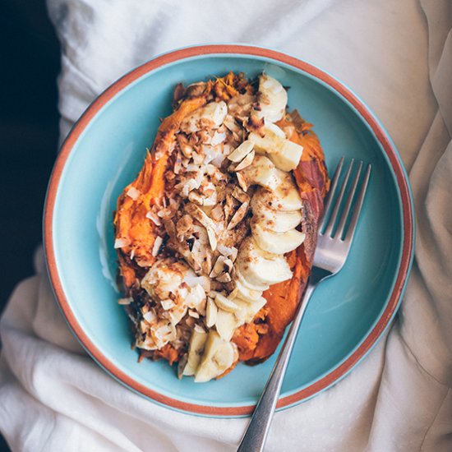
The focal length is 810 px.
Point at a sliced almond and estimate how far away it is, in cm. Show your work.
Position in the image: (204, 223)
Edge pixels: (191, 203), (216, 246)
Apparent size = √((216 - 191)² + (246 - 203)²) = 50 px
Physical size ≈ 2.8 cm
Distance = focal length × physical size / apparent size = 810 × 2.8 / 50 = 45.4 cm
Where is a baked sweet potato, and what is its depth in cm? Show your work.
Position in the image: (215, 220)
Edge pixels: (181, 373), (242, 75)
Apparent size = √((242 - 181)² + (373 - 75)²) = 304 px
Physical size ≈ 17.3 cm
Distance = focal length × physical size / apparent size = 810 × 17.3 / 304 = 46.1 cm
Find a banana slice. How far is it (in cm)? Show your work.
Position in the image: (261, 265)
Edge pixels: (238, 252), (289, 279)
Apparent size = √((289 - 238)² + (279 - 252)²) = 58 px
Physical size ≈ 3.2 cm
Distance = focal length × physical size / apparent size = 810 × 3.2 / 58 = 44.7 cm
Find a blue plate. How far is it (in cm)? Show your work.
Position in the image: (120, 163)
Edge pixels: (51, 186), (406, 275)
Apparent size = √((406 - 51)² + (275 - 186)²) = 366 px
Physical size ≈ 21.4 cm
Distance = focal length × physical size / apparent size = 810 × 21.4 / 366 = 47.4 cm
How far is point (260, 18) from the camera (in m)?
0.49
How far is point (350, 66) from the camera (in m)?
0.48
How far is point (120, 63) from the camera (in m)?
0.50
